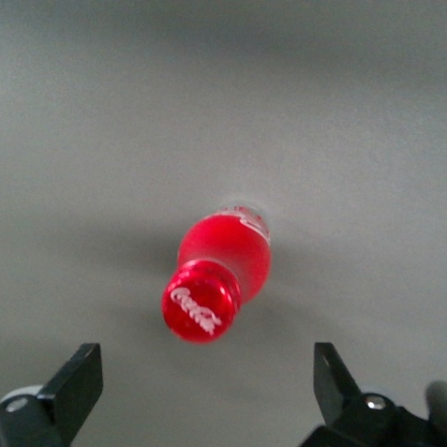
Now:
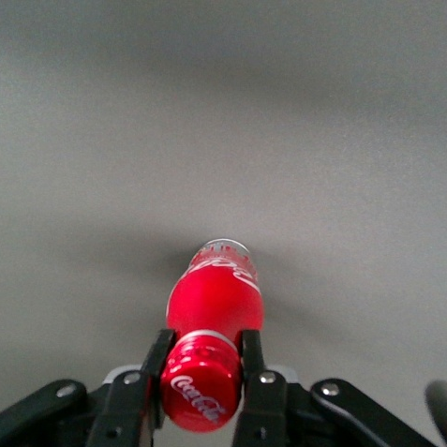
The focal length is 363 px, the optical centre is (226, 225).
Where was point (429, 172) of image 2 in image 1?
[439, 132]
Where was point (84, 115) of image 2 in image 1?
[99, 84]
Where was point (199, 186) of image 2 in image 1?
[211, 151]
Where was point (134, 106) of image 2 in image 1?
[147, 73]
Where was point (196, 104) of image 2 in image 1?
[208, 70]
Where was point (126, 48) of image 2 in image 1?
[138, 16]
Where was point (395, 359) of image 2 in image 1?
[407, 318]
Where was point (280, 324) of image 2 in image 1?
[293, 286]
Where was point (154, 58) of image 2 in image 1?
[166, 26]
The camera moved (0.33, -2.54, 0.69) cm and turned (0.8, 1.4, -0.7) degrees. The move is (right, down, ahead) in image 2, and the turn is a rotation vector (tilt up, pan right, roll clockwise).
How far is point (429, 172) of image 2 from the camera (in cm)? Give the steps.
In image 1: (439, 132)
Lens distortion: small
With the camera's turn undone = (439, 132) rotated by (-0.8, -1.4, 0.7) degrees = (428, 141)
Disparity in y = 141 − 172 = -31 px
Pixels from centre = 141 − 225 = -84 px
Depth = (focal length × move down − pixels from centre × move ahead) / disparity = (363 × (-2.54) − (-84) × 0.69) / (-31) = (-922.02 − (-57.96)) / (-31) = -864.06 / (-31) = 27.9 cm
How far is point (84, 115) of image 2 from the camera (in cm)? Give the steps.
In image 1: (99, 84)
Lens distortion: small
With the camera's turn undone = (99, 84) rotated by (-0.8, -1.4, 0.7) degrees = (91, 87)
Disparity in y = 87 − 115 = -28 px
Pixels from centre = 87 − 225 = -138 px
Depth = (focal length × move down − pixels from centre × move ahead) / disparity = (363 × (-2.54) − (-138) × 0.69) / (-28) = (-922.02 − (-95.22)) / (-28) = -826.8 / (-28) = 29.5 cm
